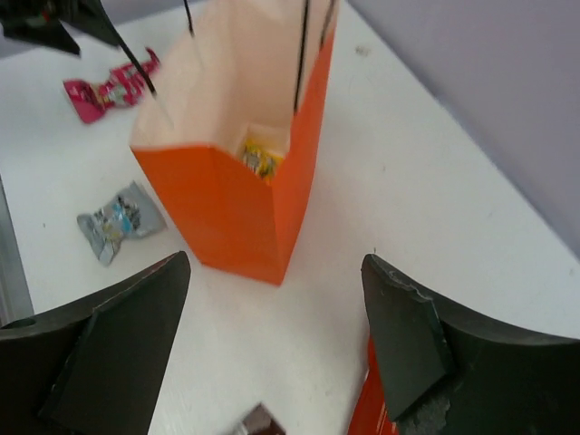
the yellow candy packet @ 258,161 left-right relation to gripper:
left
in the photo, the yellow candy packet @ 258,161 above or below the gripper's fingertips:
above
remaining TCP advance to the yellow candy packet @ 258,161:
32.2 cm
